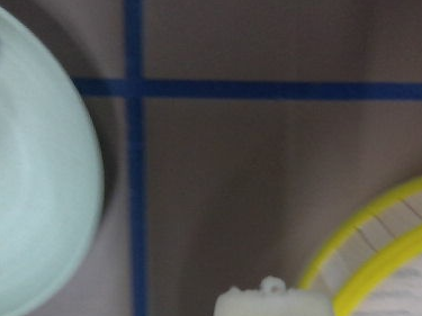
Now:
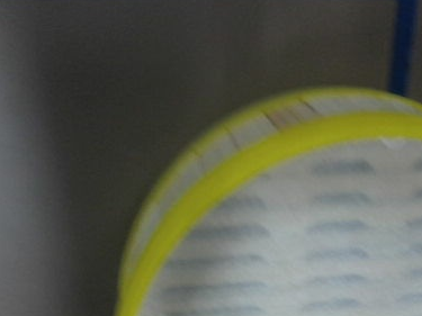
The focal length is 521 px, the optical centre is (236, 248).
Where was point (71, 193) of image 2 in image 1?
[262, 236]
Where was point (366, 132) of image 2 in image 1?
out of view
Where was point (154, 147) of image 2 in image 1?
[333, 205]
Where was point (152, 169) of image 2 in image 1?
[328, 221]
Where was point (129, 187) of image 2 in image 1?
[308, 233]
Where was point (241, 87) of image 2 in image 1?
[407, 163]
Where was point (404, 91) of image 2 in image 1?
out of view
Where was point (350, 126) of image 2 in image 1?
out of view
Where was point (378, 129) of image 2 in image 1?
out of view
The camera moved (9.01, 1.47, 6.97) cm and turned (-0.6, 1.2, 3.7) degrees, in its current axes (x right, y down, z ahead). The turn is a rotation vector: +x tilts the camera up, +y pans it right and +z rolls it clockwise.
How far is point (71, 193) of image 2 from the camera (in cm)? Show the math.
Match in image 1: (262, 236)
Lens distortion: small
Without the rotation = (262, 236) rotated by (0.6, -1.2, -3.7) degrees = (250, 229)
Disparity in x = 250 - 71 = 179 px
Pixels from centre = 250 - 236 = 14 px
Depth = (focal length × move right - pixels from centre × move ahead) / disparity = (521 × 9.01 - 14 × 6.97) / 179 = (4694.21 - 97.58) / 179 = 4596.63 / 179 = 25.7 cm
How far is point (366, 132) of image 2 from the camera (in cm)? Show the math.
Match in image 1: out of view, so can't triangulate
Depth ≈ 19.7 cm
